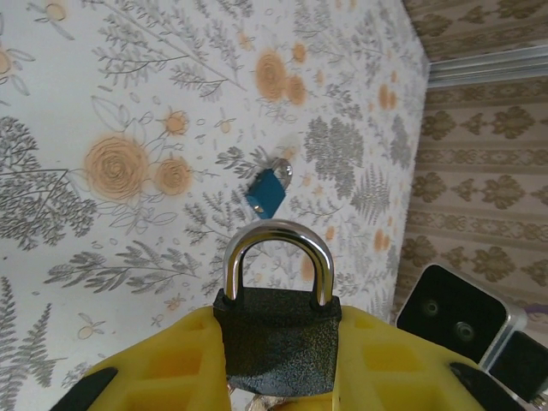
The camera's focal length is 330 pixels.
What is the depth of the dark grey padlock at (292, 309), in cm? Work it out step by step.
Physical size ≈ 3.2 cm
Edge pixels: (215, 301), (340, 314)
Size in pixels = √((340 − 215)² + (314 − 301)²) = 126 px
Distance = focal length × physical size / size in pixels = 330 × 3.2 / 126 = 8.4 cm
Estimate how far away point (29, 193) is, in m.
0.176
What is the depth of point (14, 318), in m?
0.176
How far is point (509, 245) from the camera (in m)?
0.622
